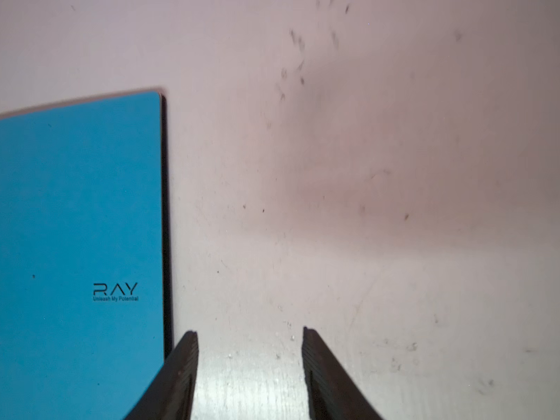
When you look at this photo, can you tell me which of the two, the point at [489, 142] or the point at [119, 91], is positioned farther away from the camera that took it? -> point at [119, 91]
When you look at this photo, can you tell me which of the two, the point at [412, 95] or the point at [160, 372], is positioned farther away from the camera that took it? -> point at [412, 95]
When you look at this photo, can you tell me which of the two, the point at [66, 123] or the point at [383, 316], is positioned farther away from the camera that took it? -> point at [66, 123]
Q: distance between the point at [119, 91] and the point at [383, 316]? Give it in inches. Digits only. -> 10.6
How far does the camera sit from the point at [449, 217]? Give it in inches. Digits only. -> 6.2
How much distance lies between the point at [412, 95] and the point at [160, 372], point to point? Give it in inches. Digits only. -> 7.6
